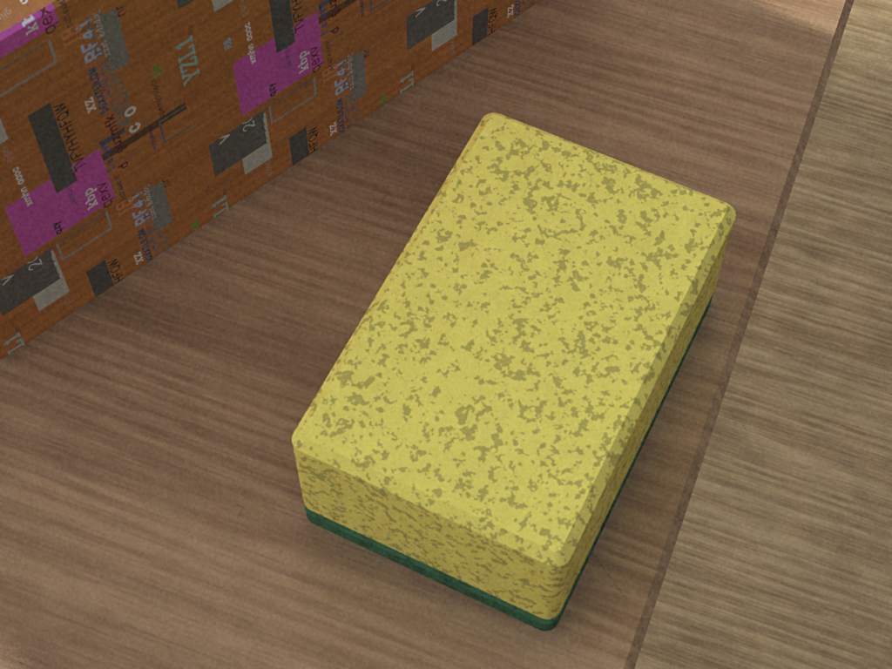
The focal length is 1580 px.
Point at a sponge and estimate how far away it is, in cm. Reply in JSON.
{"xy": [512, 368], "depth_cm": 30.0}
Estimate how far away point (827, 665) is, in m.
1.10
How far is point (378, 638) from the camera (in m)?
0.31
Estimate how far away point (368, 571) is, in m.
0.32
